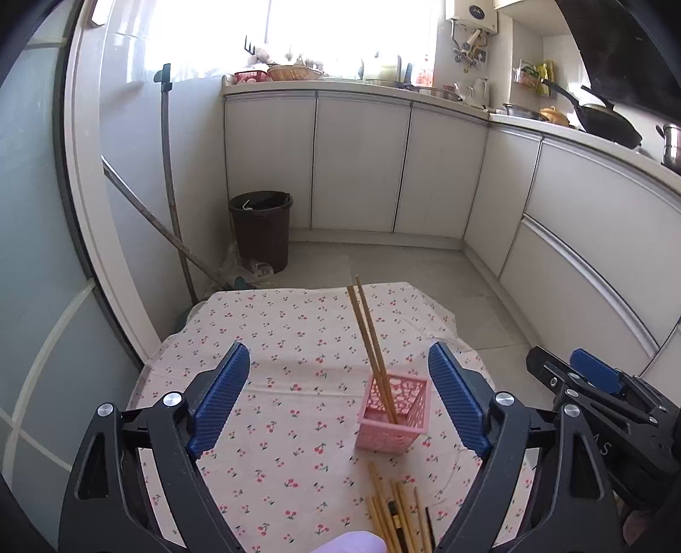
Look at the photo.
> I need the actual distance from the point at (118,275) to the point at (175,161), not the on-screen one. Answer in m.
Around 0.477 m.
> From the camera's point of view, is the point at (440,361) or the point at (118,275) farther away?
The point at (118,275).
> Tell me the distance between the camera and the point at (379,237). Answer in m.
Around 1.295 m.
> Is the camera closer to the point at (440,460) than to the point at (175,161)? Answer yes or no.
Yes.
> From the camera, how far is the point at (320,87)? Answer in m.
Around 0.856 m.
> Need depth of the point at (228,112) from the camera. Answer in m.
Around 0.889 m.
